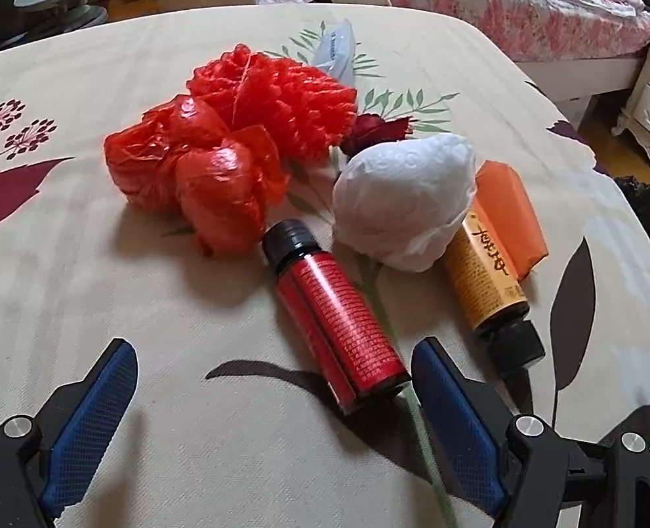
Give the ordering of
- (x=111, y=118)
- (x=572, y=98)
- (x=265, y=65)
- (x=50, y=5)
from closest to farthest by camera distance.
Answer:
(x=265, y=65) < (x=111, y=118) < (x=572, y=98) < (x=50, y=5)

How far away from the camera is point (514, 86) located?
0.284m

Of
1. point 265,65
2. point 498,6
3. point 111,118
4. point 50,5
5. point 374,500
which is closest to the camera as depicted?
point 374,500

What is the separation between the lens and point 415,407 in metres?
0.129

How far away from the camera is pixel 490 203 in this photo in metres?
0.170

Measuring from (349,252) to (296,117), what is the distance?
59mm

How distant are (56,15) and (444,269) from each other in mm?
2734

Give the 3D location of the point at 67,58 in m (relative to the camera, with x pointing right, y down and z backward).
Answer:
(-0.223, -0.180, -0.269)

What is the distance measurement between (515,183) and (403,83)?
127 mm

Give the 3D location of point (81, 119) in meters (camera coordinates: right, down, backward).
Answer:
(-0.153, -0.091, -0.211)

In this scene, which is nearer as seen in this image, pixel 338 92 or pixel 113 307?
pixel 113 307

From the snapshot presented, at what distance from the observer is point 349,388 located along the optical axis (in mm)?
117

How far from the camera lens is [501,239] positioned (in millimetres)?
160

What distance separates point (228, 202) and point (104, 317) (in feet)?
0.213

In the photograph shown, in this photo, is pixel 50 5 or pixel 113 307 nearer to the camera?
pixel 113 307

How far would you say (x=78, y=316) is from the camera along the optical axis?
134 mm

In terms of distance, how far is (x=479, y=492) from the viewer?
7.0 cm

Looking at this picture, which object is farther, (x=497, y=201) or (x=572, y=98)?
(x=572, y=98)

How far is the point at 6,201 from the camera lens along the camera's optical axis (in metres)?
0.164

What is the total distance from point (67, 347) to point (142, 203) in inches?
2.67

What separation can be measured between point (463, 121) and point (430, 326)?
15.0cm

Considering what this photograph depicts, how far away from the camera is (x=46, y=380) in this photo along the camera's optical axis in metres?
0.117

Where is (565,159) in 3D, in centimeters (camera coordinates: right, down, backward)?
(16.3, -6.6, -23.0)
